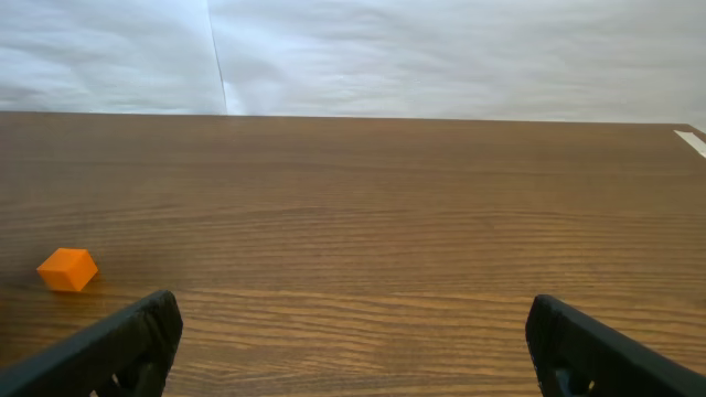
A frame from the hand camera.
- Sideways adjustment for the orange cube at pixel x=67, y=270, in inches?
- 9.8 inches left
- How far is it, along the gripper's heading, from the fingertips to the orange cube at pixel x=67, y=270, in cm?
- 13.4 centimeters
